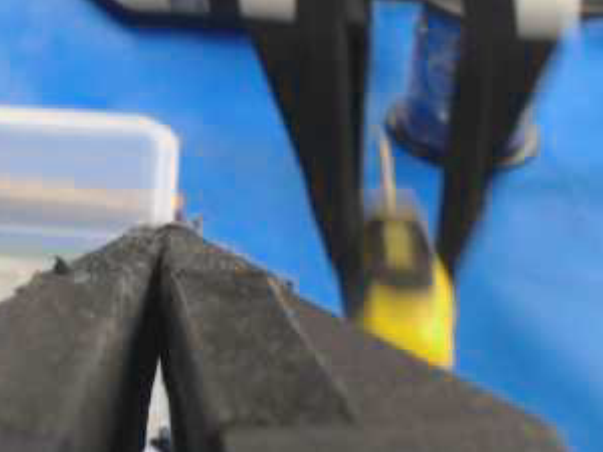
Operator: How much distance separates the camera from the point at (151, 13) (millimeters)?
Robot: 685 mm
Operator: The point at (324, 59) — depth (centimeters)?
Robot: 29.9 cm
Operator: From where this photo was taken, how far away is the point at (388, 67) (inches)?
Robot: 26.6 in
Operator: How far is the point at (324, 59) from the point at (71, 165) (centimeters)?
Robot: 20.7 cm
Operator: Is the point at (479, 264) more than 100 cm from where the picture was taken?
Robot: no
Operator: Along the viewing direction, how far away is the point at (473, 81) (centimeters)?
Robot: 30.5 cm
